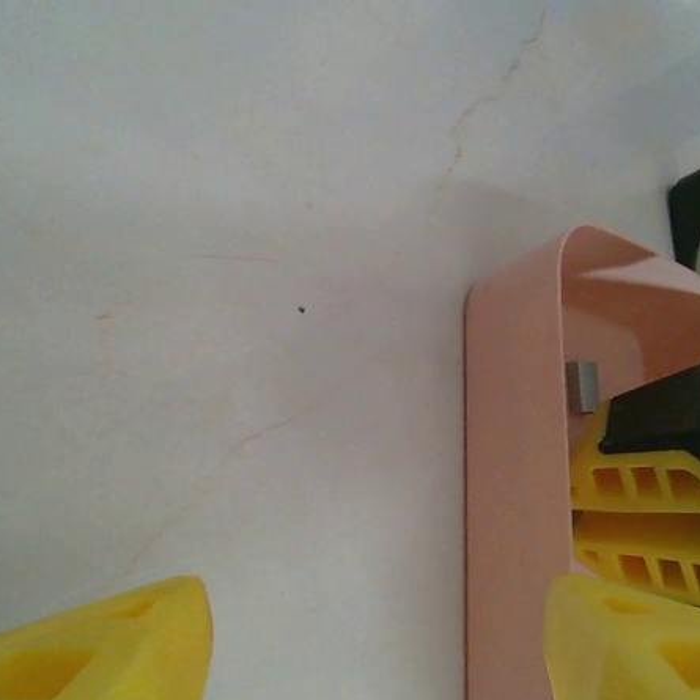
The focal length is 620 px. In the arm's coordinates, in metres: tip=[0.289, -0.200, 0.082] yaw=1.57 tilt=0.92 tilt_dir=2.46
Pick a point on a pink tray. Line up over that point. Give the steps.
Pink tray: at (595, 298)
Going straight down, the gripper lands at: (197, 577)
Offset right in the image ≈ 0.152 m
Offset up in the image ≈ 0.095 m
Image right, in the arm's axes = (cos(yaw), sin(yaw)) = (cos(1.57), sin(1.57)) = (0.001, 1.000)
Image up, in the arm's axes = (-sin(yaw), cos(yaw)) = (-1.000, 0.001)
Move = offset right * image right + offset up * image up = 0.152 * (0.001, 1.000) + 0.095 * (-1.000, 0.001) = (-0.095, 0.152) m
New position = tip + move = (0.289, -0.200) + (-0.095, 0.152) = (0.194, -0.048) m
Length of the move = sqrt((-0.095)^2 + 0.152^2) = 0.179 m
Lined up already (within 0.02 m)? 0.179 >= 0.02, so no
